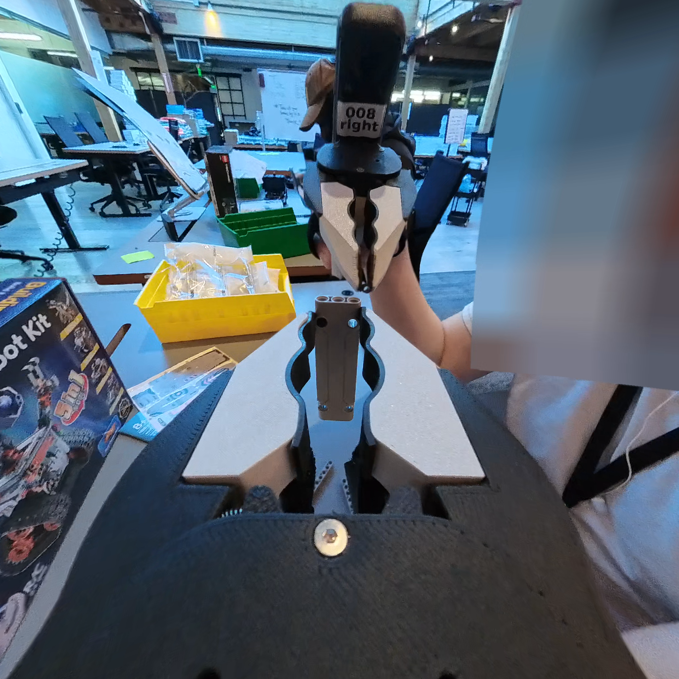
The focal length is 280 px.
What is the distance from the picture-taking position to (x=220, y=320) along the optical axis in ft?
1.917

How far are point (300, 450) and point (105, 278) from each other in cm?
98.7

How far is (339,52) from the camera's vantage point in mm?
193

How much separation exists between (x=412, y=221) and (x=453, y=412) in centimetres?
120.1

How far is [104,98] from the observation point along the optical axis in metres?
0.956

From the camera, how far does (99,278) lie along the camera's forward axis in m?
0.790

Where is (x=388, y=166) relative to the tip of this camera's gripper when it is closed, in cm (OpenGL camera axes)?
(4.1, 12.9, -8.3)

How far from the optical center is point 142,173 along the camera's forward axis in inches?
150.56

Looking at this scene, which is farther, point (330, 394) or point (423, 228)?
point (423, 228)

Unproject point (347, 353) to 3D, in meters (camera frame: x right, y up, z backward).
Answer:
(0.005, -0.008, -0.158)

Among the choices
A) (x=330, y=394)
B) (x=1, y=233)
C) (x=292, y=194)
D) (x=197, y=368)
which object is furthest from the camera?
(x=1, y=233)

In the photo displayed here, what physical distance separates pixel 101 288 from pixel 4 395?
2490 millimetres

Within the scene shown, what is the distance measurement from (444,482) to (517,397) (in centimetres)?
37.3

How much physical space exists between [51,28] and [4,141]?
1888 millimetres

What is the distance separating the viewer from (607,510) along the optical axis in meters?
0.271

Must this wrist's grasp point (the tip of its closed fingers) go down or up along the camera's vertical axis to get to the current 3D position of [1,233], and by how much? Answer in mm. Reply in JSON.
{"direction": "up", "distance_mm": 1099}

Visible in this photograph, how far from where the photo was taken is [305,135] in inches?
127.32

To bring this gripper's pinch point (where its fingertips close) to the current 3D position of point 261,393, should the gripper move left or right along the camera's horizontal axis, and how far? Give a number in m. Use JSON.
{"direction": "left", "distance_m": 0.023}

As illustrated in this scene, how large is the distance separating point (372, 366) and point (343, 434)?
1.170 ft

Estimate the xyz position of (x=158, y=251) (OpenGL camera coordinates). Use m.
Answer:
(-0.591, 0.288, -0.933)

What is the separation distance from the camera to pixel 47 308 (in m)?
0.302

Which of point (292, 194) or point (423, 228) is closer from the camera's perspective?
point (423, 228)

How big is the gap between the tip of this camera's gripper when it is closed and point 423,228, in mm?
1219

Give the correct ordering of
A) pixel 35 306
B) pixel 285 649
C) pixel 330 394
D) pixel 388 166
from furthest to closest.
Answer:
pixel 35 306 > pixel 388 166 > pixel 330 394 > pixel 285 649

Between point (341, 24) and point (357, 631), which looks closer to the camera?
point (357, 631)

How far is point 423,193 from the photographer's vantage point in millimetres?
1365

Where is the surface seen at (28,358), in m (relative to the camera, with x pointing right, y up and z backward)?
(-0.304, -0.019, -0.278)
